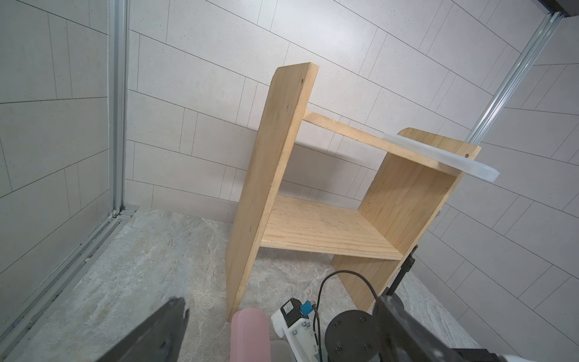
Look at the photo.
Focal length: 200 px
From where this photo was taken, how far away is the point at 265,117, in millimetres?
=> 415
Give me the direct distance from the point at 418,230 to the point at 201,232. In millimetres, please.
=> 588
does the camera sit more than 1400 millimeters from the point at 506,223
Reply YES or NO.
=> NO
how far is the point at 82,70 from the point at 465,41 in real life
In millimetres, please.
=> 1035
